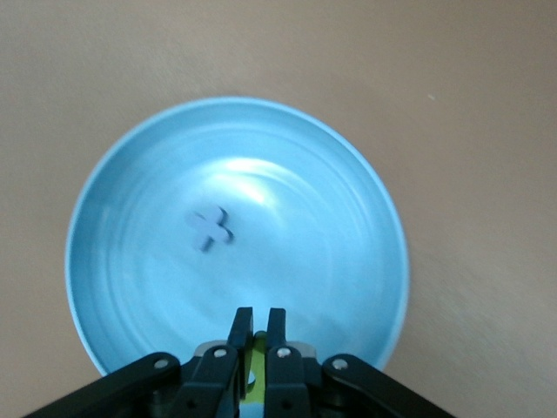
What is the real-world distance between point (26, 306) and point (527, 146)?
34.1cm

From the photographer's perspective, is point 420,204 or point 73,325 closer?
point 420,204

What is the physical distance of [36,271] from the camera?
228 millimetres

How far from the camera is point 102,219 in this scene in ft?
0.669

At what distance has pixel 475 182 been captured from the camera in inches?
8.02

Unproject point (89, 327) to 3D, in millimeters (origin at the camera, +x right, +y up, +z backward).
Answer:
(-116, -70, -203)

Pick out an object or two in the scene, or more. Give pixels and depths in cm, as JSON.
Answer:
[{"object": "thin yellow-green letter", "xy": [255, 365], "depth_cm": 14.8}, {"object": "blue plate", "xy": [305, 218], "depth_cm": 20.8}]

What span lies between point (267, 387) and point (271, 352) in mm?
27

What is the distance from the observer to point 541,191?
0.660 ft

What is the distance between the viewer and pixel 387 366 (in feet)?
0.696

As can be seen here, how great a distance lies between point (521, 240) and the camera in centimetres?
20.3

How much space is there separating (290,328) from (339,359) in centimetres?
10.3

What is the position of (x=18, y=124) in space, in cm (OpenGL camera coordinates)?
(-17.6, 6.0, -22.5)

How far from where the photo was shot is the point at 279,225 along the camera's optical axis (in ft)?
0.686

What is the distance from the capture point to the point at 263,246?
21.0 centimetres

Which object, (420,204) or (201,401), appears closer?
(201,401)

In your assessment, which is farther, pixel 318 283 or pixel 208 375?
pixel 318 283

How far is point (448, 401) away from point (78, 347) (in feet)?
0.805
